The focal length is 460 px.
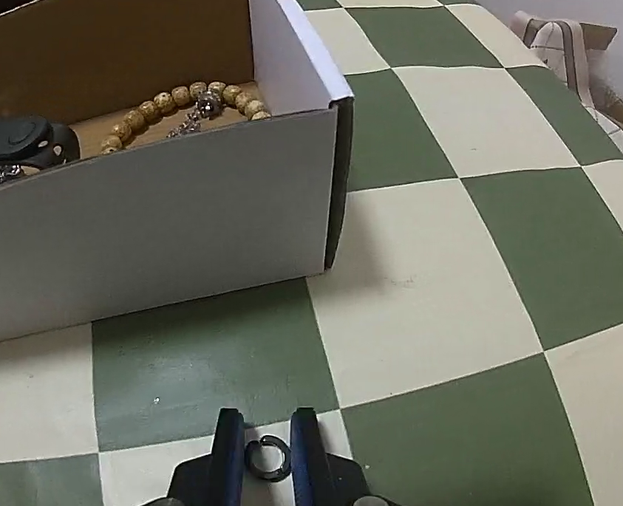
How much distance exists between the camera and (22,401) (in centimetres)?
12.5

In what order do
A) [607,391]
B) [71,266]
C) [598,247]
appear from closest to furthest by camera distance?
1. [71,266]
2. [607,391]
3. [598,247]

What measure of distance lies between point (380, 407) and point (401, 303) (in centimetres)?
3.7

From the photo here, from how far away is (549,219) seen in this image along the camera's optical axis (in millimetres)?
178

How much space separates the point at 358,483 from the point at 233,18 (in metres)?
0.190

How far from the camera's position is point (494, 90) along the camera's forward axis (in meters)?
0.227

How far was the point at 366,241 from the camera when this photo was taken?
16.6cm

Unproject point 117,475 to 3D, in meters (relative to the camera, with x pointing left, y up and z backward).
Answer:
(0.058, -0.066, -0.115)

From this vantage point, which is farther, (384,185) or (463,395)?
(384,185)

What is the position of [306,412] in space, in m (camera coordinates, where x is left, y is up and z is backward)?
(0.001, -0.044, -0.121)

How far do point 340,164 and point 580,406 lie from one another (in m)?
0.116

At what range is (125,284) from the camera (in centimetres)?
13.1

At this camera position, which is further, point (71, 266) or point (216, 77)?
point (216, 77)

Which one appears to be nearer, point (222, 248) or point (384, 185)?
point (222, 248)

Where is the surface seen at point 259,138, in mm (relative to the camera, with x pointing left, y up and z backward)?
(11, 26, -100)

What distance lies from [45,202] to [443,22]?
0.274m

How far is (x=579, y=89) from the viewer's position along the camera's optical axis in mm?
666

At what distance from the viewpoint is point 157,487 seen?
11.4cm

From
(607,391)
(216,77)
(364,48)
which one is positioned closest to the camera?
(607,391)

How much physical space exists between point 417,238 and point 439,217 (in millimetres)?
15

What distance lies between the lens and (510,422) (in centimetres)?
13.0

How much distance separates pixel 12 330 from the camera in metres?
0.133

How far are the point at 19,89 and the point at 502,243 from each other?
22.5 cm
